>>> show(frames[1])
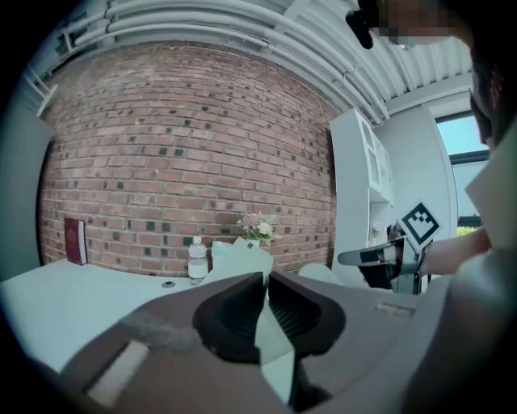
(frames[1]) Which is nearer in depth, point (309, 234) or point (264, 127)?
Point (264, 127)

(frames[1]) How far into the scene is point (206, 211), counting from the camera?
0.539 m

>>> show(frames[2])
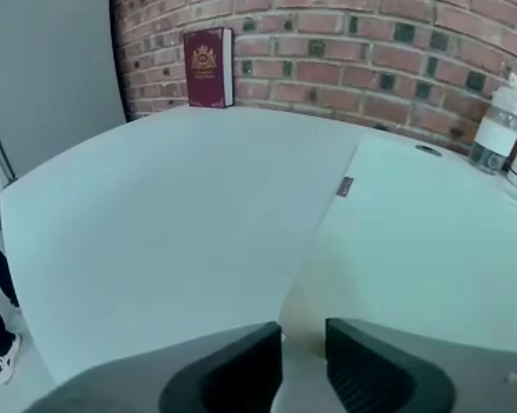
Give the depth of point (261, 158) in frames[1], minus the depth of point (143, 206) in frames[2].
0.416 m

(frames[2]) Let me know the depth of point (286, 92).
0.513 m

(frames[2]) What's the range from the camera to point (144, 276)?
0.165 m

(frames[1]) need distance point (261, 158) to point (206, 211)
0.403 m

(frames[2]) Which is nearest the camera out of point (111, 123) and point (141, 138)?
Point (141, 138)

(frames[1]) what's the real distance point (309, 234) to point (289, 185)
0.357 m

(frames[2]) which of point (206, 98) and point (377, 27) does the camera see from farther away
Point (206, 98)

